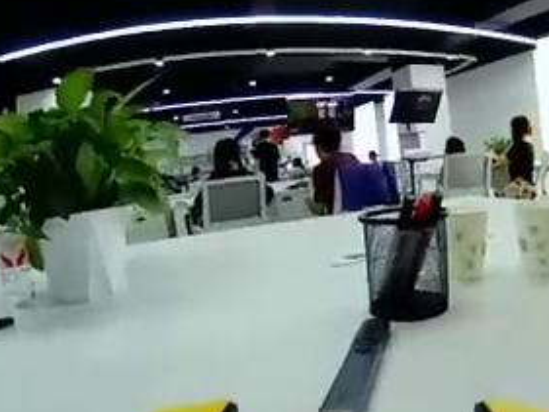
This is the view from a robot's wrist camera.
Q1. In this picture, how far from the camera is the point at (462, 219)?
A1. Depth: 50 cm.

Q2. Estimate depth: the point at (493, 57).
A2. I'd say 507 cm.

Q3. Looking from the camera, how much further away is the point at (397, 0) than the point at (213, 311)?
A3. 338 cm farther.

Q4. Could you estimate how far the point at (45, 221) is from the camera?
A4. 56 cm or so.

